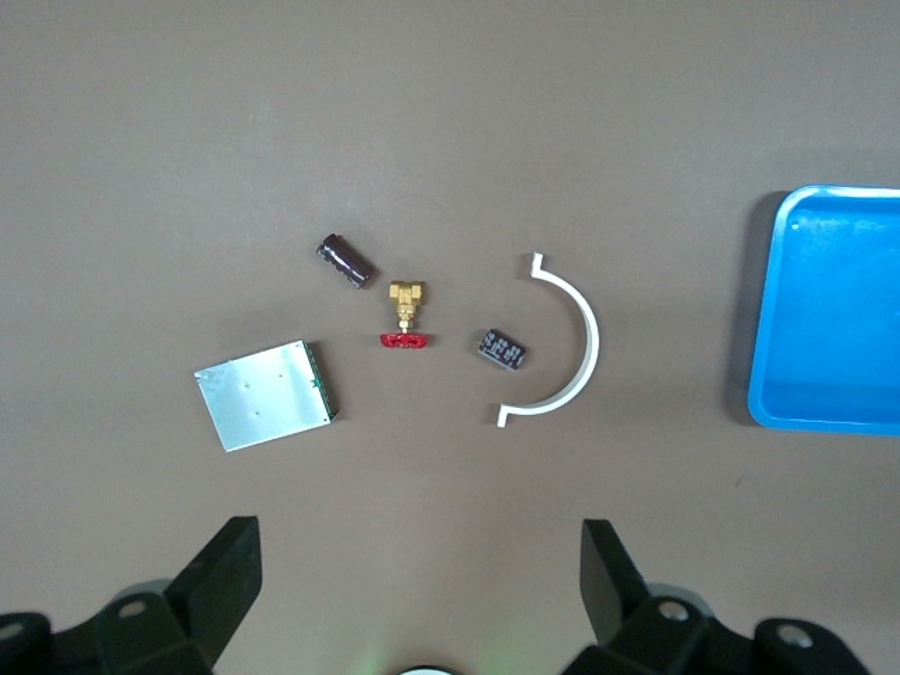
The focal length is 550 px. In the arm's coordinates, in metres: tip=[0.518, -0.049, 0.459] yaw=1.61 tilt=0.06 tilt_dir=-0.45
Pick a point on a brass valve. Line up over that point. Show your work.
Brass valve: at (408, 294)
Where the gripper would land: (457, 339)
Gap right in the image ≈ -0.052 m
Gap up in the image ≈ 0.054 m
Image right, in the arm's axes = (cos(yaw), sin(yaw)) = (cos(1.61), sin(1.61)) = (-0.039, 0.999)
Image up, in the arm's axes = (-sin(yaw), cos(yaw)) = (-0.999, -0.039)
Move = gap right * image right + gap up * image up = -0.052 * (-0.039, 0.999) + 0.054 * (-0.999, -0.039) = (-0.052, -0.054) m
Goal = tip + move = (0.518, -0.049) + (-0.052, -0.054) = (0.466, -0.103) m
Length of the move = sqrt((-0.052)^2 + (-0.054)^2) = 0.075 m
Lined up to begin with (within 0.02 m)? 0.075 >= 0.02, so no
